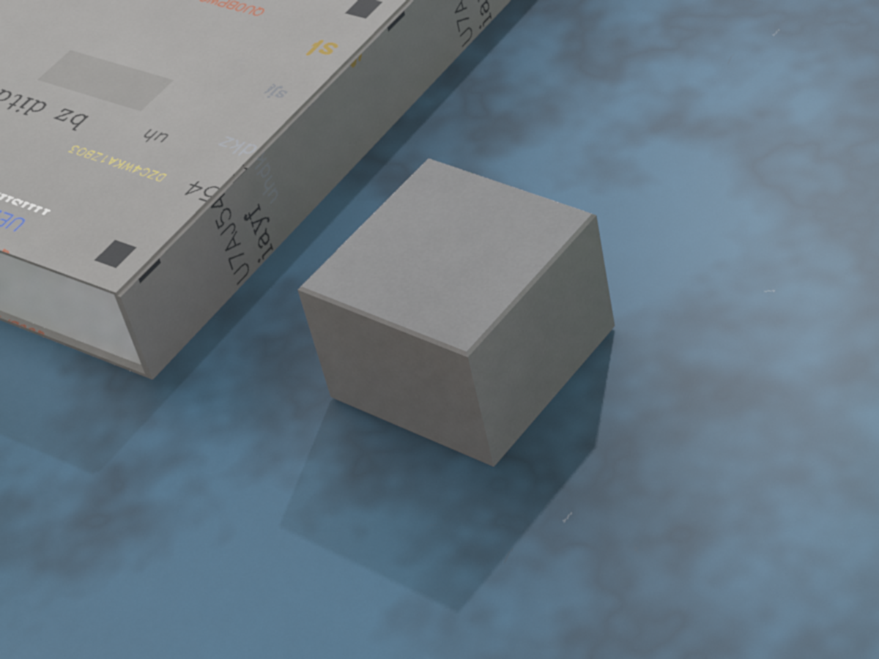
closer to camera (the block at <460, 308> vs the spot at pixel <224, 113>) ... the block at <460, 308>
the spot at pixel <313, 69> distance from viewpoint ... 50.9 cm
the spot at pixel <850, 376> depth from viewpoint ... 44.1 cm
nearer item, the spot at pixel <373, 343> vs the spot at pixel <263, 79> ... the spot at pixel <373, 343>
camera depth of the spot at pixel <108, 265> ... 46.9 cm
depth at the spot at pixel <402, 564> ... 42.6 cm
